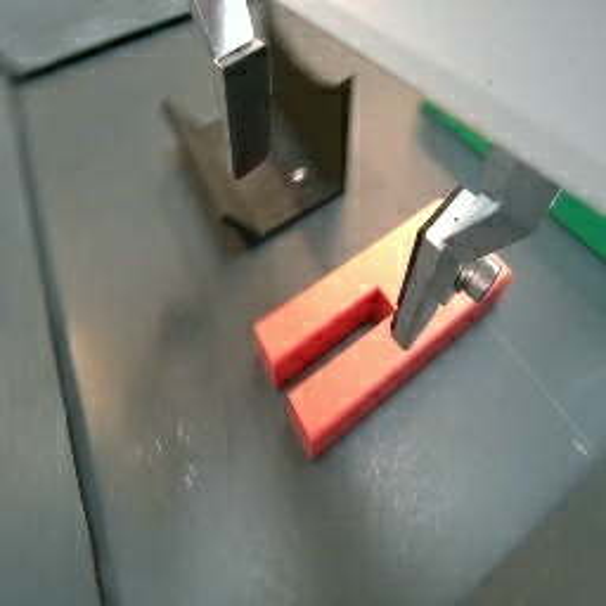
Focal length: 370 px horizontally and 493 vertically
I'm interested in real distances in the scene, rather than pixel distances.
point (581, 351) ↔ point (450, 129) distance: 7.0 in.
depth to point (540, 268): 10.3 in.
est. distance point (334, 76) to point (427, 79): 13.4 in.
